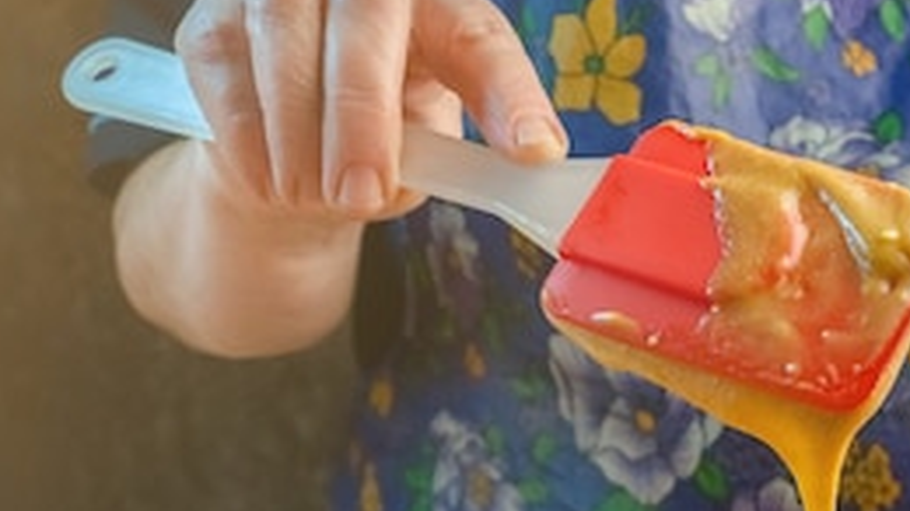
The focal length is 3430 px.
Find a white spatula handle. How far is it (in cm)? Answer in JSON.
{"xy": [418, 166], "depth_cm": 92.9}
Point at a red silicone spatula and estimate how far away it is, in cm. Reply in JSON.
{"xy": [652, 243], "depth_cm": 87.6}
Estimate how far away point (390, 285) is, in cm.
122.1
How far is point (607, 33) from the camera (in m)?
1.160
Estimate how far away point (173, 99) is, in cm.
93.9
